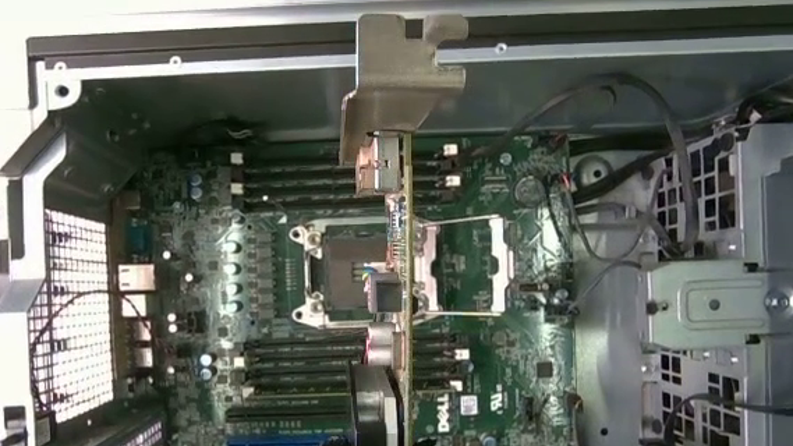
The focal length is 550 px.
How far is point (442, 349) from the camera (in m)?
0.376
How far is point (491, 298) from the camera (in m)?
0.377
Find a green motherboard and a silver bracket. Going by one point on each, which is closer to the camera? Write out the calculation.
Green motherboard: at (257, 232), depth ≈ 37.9 cm
Silver bracket: at (705, 303), depth ≈ 29.7 cm
Depths: 29.7 < 37.9
Closer to the camera: silver bracket
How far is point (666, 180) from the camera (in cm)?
36.8
